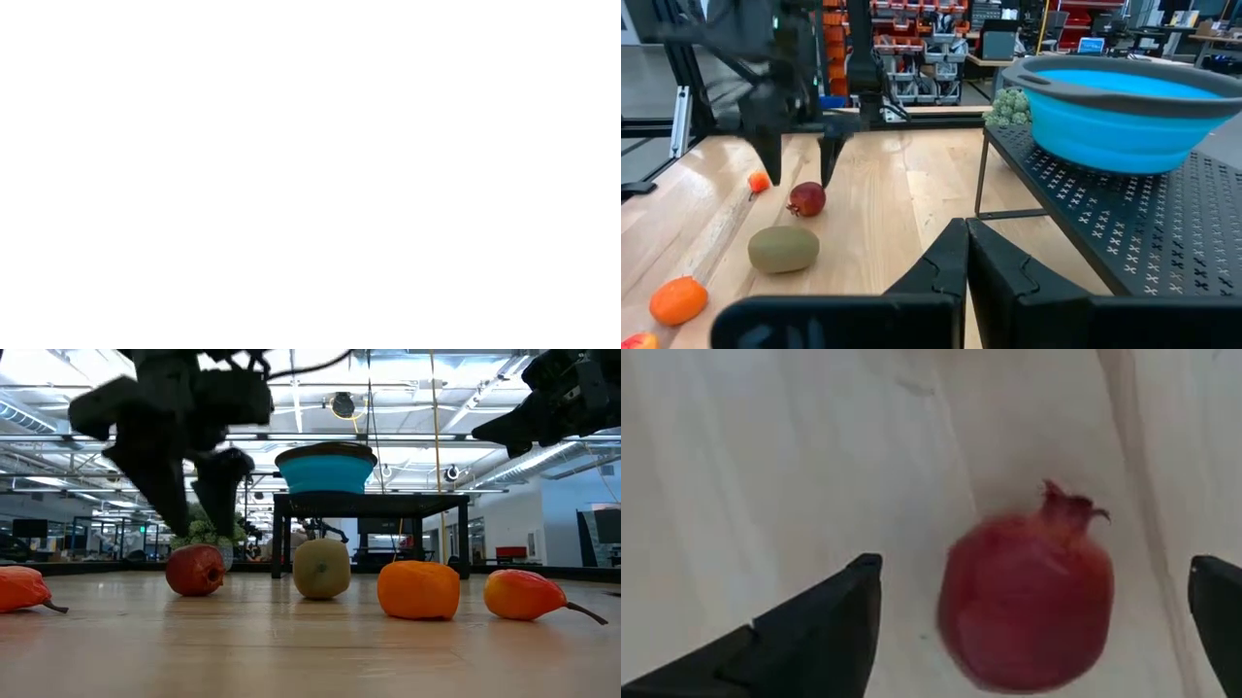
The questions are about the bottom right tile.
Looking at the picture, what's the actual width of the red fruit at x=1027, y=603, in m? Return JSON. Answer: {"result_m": 0.041}
